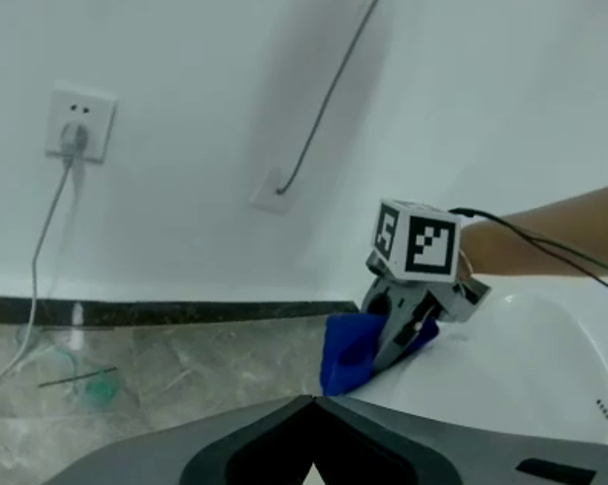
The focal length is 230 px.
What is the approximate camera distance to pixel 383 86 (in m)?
0.409

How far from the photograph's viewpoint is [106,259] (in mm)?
351

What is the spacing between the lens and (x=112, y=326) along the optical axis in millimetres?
414

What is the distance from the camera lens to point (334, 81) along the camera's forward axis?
370 mm

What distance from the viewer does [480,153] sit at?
0.716 metres

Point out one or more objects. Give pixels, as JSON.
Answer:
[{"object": "socket", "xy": [81, 124]}, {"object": "white wall", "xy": [195, 32]}]

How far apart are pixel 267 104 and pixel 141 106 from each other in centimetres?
18.5

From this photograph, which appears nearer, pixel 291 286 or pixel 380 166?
pixel 380 166

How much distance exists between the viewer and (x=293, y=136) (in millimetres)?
412

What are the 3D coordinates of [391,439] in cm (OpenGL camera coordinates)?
(2.9, -6.4, -5.6)

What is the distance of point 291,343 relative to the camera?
0.709m

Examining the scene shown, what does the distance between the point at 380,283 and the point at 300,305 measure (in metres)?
0.542

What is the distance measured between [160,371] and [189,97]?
20.60 inches

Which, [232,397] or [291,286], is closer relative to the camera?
[232,397]

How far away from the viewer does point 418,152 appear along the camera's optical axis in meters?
0.584

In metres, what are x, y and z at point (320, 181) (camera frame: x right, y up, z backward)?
(0.036, 0.135, -0.506)

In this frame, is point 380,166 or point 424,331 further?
point 380,166

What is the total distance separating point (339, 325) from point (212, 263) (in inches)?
13.47
